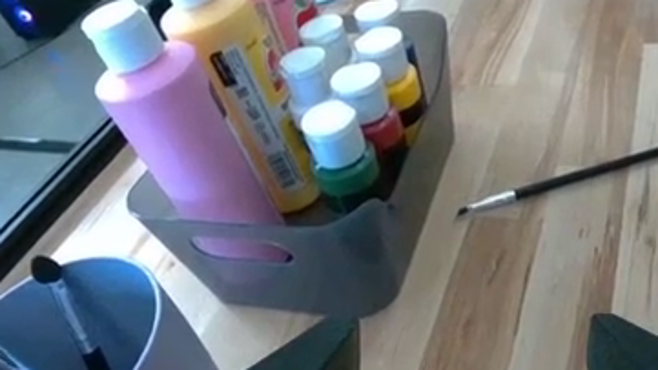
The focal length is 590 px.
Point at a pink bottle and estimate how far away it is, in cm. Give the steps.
Pixel: (154, 93)
Endpoints: (133, 145), (215, 102)
Span in pixels = √((215 - 133)² + (145 - 102)²) = 93 px
Actual span ≈ 4.4 cm
Distance from the camera = focal length × actual span / span in pixels = 590 × 4.4 / 93 = 27.9 cm
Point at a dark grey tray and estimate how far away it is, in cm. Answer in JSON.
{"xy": [339, 276], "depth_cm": 29.8}
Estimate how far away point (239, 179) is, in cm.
31.3
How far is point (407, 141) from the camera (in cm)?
33.4
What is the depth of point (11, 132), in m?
2.50
